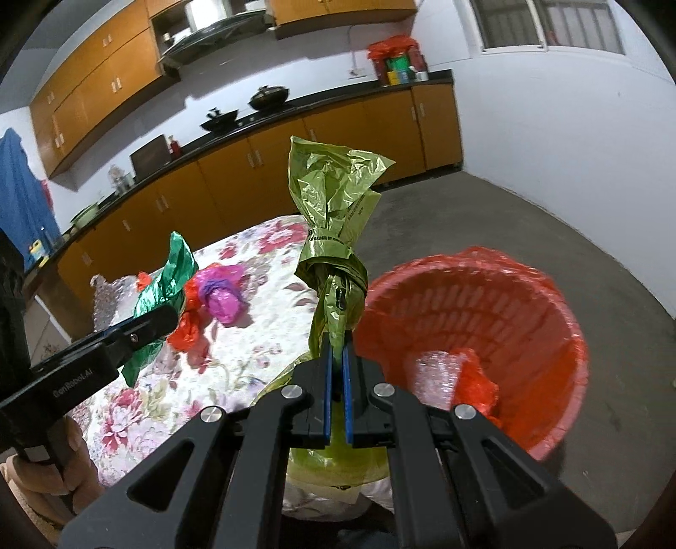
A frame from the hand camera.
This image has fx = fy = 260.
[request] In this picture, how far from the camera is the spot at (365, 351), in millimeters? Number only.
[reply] 301
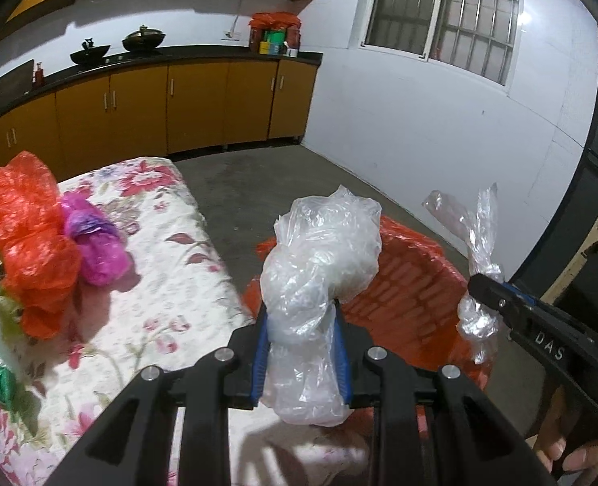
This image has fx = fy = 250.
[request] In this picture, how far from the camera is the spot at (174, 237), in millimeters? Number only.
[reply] 259
